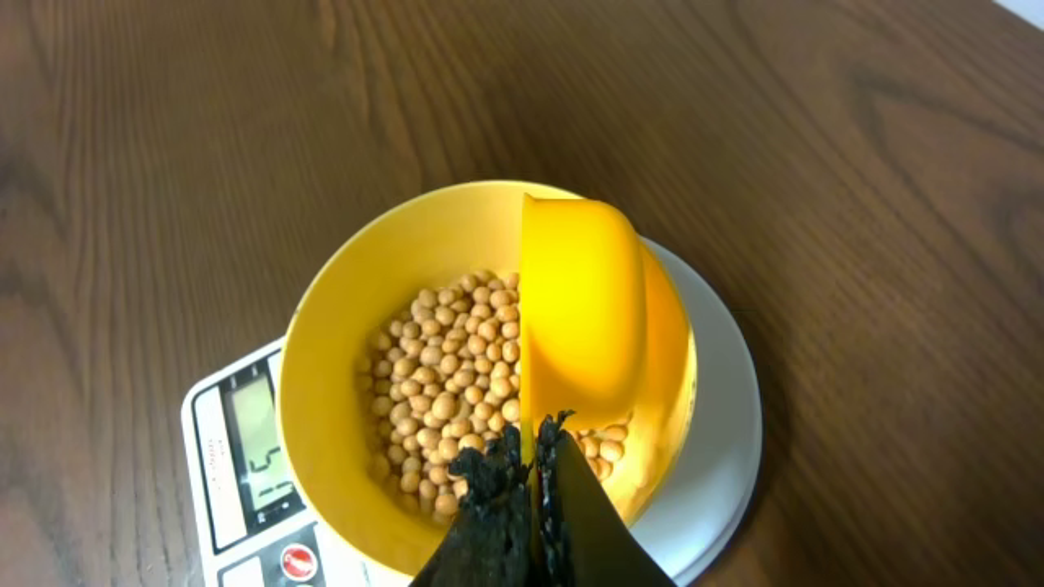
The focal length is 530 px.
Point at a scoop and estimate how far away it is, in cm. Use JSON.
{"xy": [581, 250], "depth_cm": 11.6}
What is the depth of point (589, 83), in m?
0.308
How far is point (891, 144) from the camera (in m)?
0.266
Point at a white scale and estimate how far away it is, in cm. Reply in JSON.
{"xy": [266, 543], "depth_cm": 19.5}
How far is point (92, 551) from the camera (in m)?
0.218
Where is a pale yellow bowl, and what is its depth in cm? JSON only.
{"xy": [447, 235], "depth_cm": 18.8}
